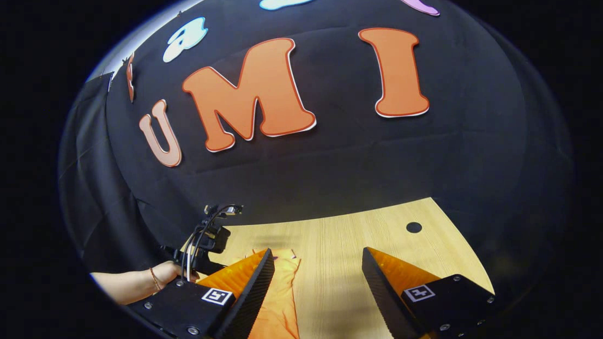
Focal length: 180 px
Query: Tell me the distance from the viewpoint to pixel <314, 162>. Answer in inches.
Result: about 19.9in
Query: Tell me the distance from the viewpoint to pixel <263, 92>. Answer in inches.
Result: about 15.9in
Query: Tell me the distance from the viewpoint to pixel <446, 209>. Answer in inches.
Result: about 21.3in
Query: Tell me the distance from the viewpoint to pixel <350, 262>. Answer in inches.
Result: about 16.4in
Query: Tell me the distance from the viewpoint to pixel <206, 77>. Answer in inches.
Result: about 15.1in
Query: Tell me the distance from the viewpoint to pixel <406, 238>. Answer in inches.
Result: about 16.9in
